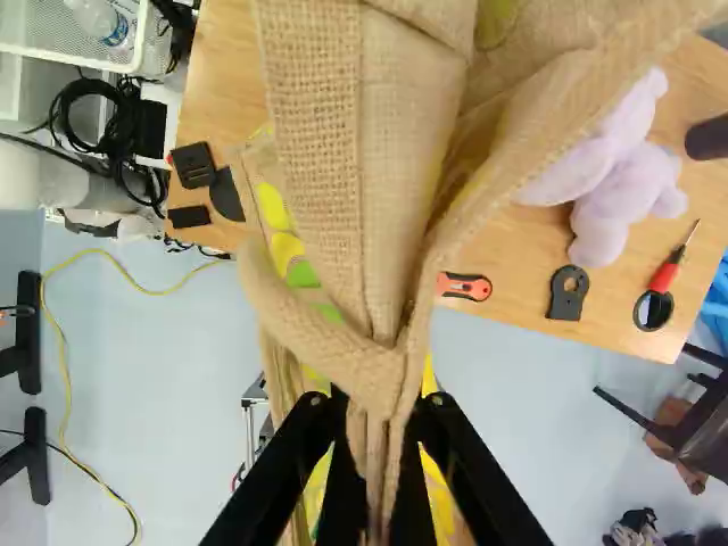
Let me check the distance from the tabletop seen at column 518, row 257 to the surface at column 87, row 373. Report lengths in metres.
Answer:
1.864 metres
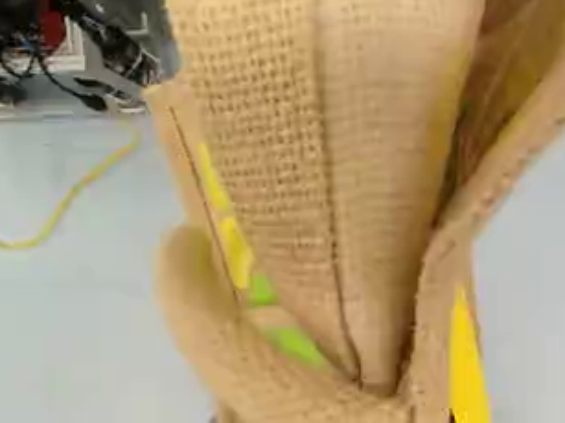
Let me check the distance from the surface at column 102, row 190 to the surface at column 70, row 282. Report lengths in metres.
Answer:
0.272 metres
